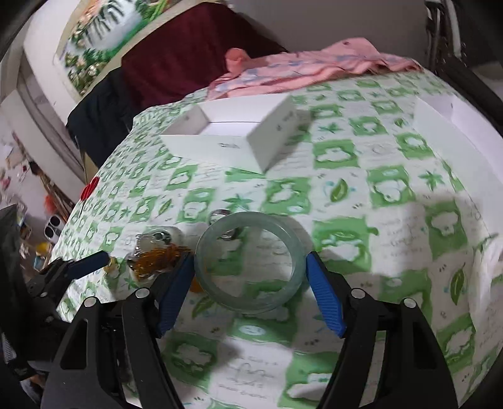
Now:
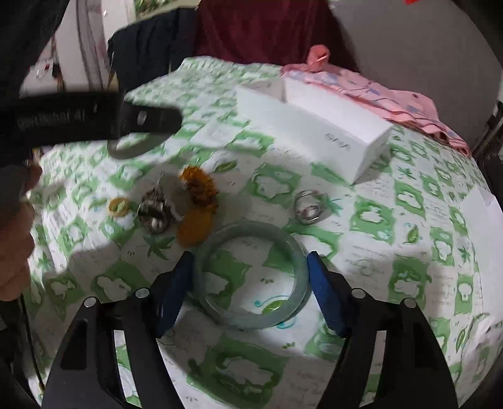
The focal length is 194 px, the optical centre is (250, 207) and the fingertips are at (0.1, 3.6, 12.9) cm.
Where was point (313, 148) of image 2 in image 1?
[222, 159]
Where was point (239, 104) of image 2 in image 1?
[169, 148]
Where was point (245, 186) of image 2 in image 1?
[177, 216]
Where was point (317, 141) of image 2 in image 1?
[221, 151]
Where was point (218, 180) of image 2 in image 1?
[160, 221]
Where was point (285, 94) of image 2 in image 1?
[207, 116]
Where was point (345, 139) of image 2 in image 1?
[231, 141]
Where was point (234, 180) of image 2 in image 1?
[170, 216]
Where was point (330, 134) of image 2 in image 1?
[220, 143]
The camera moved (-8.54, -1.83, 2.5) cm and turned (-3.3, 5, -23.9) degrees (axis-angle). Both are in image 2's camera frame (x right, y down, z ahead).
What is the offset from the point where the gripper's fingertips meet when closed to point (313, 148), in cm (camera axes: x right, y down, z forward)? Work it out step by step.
In image 1: (222, 159)
Lens distortion: small
With the camera's turn undone = (222, 159) rotated by (3.3, -5, 23.9) degrees = (229, 136)
Parallax in x = 229 − 313 = -84 px
Pixels from centre = 229 − 250 = -21 px
Depth = (focal length × move right − pixels from centre × move ahead) ÷ parallax = (194 × (-8.54) − (-21) × 2.5) ÷ (-84) = (-1656.76 − (-52.5)) ÷ (-84) = -1604.26 ÷ (-84) = 19.1 cm
Right of the camera ≈ 6.7 cm
Down from the camera ≈ -6.2 cm
From the fingertips = (right, down, depth) − fingertips = (6.7, -6.2, 19.1) − (0.1, 3.6, 12.9) = (6.6, -9.8, 6.2) cm
Between the fingers? no
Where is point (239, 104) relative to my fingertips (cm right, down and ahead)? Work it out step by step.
In image 1: (169, 148)
Lens distortion: too large to triangulate
Depth by eye ≈ 23.7 cm
Right of the camera ≈ -1.5 cm
Down from the camera ≈ -13.9 cm
From the fingertips = (right, down, depth) − fingertips = (-1.5, -13.9, 23.7) − (0.1, 3.6, 12.9) = (-1.6, -17.5, 10.8) cm
Between the fingers? no
